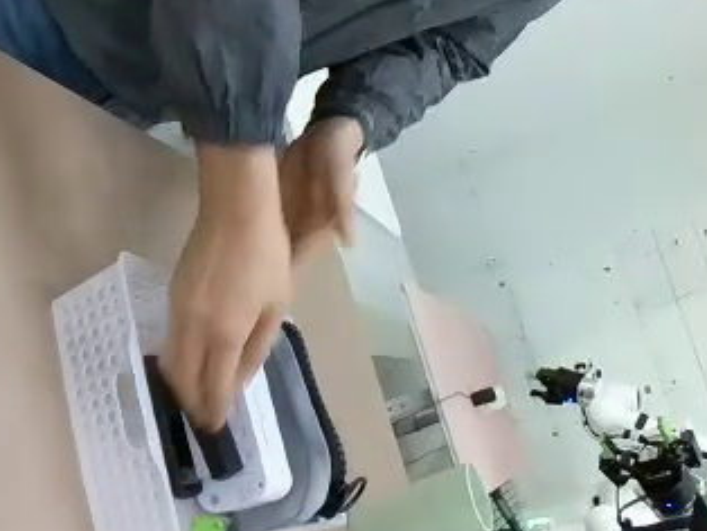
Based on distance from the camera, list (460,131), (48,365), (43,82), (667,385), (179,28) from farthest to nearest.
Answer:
(460,131), (667,385), (43,82), (48,365), (179,28)

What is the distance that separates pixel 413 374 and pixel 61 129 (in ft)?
6.73

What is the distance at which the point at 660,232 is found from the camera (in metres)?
3.80

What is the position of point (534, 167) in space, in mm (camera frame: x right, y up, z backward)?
(940, 513, -4162)

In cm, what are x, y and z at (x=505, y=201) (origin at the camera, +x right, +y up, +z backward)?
(79.0, 33.6, -420.1)

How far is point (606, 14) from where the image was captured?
3.31 m

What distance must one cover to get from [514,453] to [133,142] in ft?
8.18

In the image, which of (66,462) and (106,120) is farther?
(106,120)

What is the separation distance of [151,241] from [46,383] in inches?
9.39

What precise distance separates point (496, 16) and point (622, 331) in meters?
3.22

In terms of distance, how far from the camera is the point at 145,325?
0.66 metres

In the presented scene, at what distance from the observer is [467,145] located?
4.20 meters

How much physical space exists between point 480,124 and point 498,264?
724mm

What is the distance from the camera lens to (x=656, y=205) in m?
3.84

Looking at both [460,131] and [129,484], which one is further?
[460,131]

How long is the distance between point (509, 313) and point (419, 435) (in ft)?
5.54

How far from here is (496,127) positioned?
13.400 ft

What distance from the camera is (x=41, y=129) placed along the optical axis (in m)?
0.64

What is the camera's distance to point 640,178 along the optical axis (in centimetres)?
389.8

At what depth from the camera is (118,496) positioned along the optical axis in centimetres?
51.5

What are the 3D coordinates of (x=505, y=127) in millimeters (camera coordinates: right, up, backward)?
(768, 707, -4067)

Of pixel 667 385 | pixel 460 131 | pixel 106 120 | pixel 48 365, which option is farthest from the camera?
pixel 460 131

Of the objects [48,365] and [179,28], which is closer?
[179,28]
